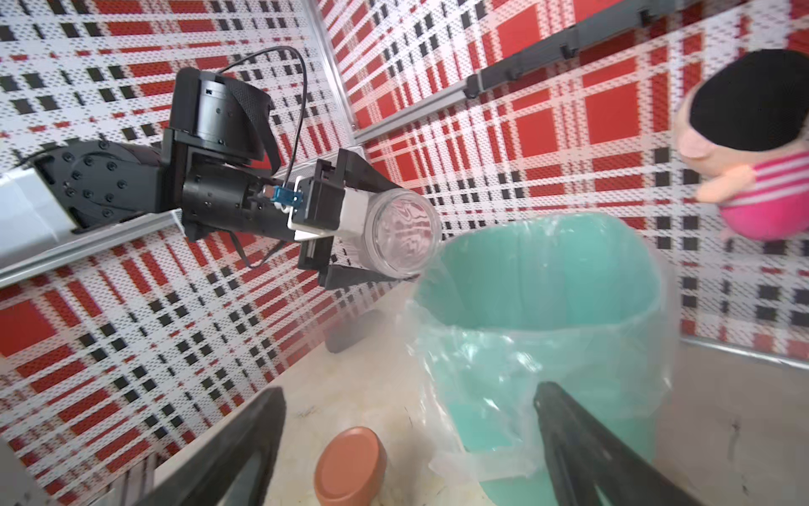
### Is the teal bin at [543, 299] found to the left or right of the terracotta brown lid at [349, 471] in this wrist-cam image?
right

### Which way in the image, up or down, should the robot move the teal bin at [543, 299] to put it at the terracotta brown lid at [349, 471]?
down

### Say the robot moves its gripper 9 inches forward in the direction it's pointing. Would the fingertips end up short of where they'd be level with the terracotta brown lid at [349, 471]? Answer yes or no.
No.

